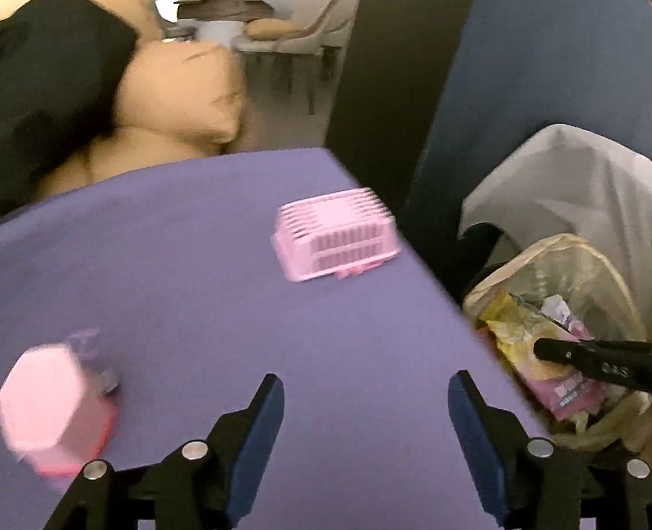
> Say how far the spot at column 477, row 315 is from the spot at column 212, row 400. Give it in m. Tell me briefly.
Roughly 0.246 m in a straight line.
> What's the straight distance from the purple table at column 194, row 250 over to the spot at column 212, row 70 in m? Tell me briefly.
roughly 0.294 m
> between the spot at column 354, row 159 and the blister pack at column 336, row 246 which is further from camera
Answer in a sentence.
I can't see the blister pack here.
